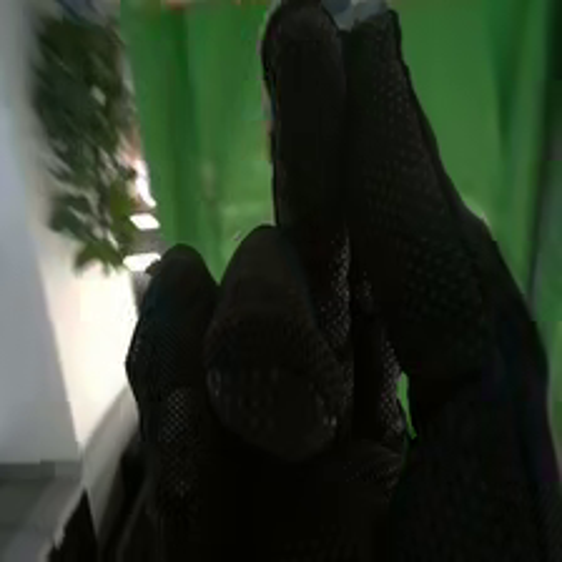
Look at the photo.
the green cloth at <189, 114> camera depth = 133cm
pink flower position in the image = not in this picture
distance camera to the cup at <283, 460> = no cup in view
